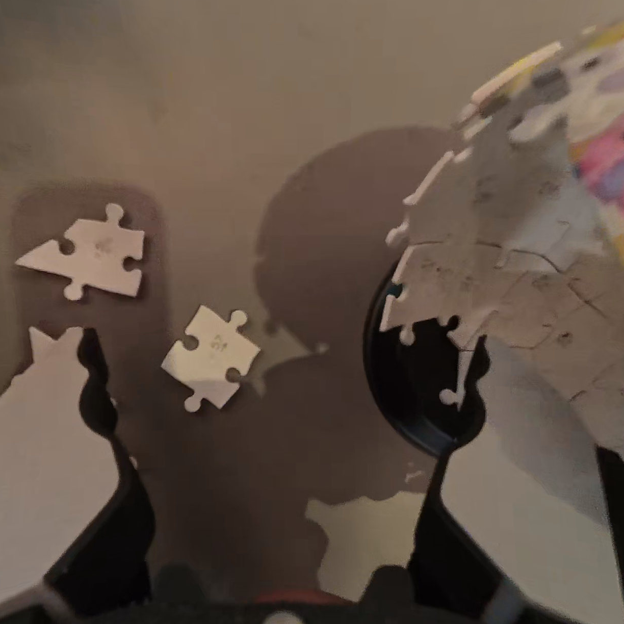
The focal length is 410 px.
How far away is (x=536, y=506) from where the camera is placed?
6.9cm

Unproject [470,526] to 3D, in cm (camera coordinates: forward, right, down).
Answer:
(6.5, 2.5, 3.5)

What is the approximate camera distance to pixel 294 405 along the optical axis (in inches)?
5.93

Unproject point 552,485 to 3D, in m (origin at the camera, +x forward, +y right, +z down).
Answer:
(0.073, 0.043, 0.031)

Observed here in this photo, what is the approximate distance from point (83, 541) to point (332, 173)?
136mm

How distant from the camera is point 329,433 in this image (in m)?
0.151

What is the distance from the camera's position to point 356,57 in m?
0.158

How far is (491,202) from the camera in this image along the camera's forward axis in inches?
3.50

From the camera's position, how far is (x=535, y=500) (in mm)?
70

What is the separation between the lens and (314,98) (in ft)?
0.511

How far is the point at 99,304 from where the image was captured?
144mm

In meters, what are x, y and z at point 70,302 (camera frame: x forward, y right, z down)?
(0.143, -0.087, -0.003)

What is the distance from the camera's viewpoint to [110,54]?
148 millimetres

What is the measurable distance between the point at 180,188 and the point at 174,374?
0.066 metres
